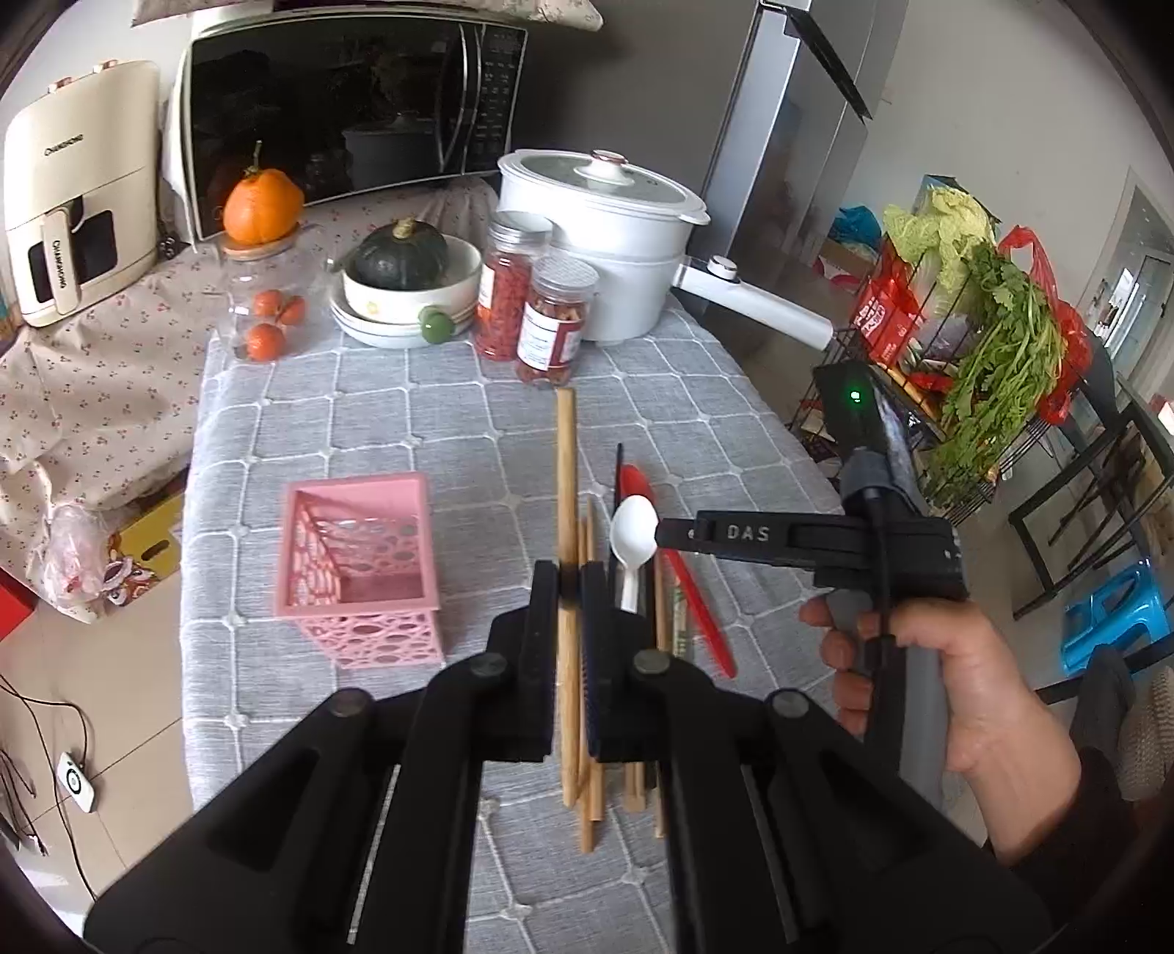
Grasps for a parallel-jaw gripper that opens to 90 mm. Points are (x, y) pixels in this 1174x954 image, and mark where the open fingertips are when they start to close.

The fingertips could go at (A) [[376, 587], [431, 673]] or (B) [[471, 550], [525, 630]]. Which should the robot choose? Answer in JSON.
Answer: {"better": "A", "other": "misses"}

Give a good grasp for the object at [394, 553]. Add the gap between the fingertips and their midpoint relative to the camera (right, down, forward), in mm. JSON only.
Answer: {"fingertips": [[283, 625], [454, 618]], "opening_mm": 89, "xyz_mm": [-97, 78, 193]}

